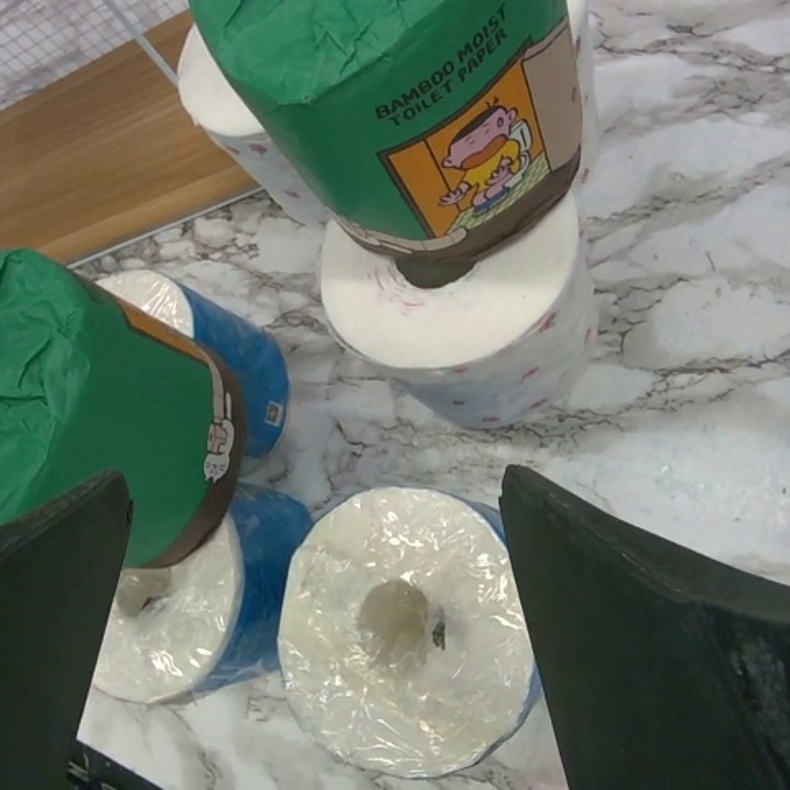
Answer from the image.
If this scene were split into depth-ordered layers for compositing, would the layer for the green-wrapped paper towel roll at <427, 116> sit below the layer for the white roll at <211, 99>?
no

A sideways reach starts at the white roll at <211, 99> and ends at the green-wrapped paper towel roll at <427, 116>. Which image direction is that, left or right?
right

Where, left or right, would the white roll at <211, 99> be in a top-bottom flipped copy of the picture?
left

